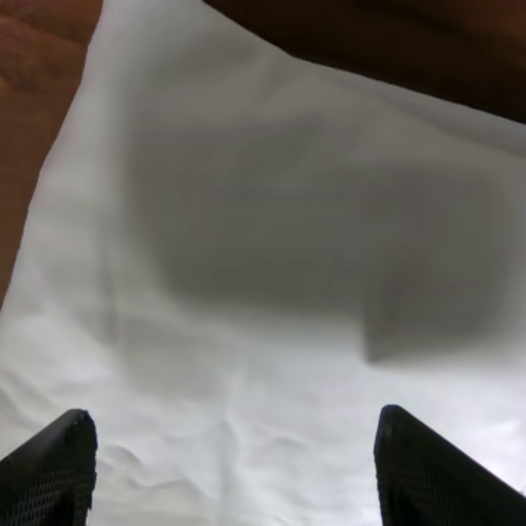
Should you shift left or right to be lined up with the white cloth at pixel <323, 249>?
Right

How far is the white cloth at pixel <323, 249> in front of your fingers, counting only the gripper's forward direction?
5.6 centimeters

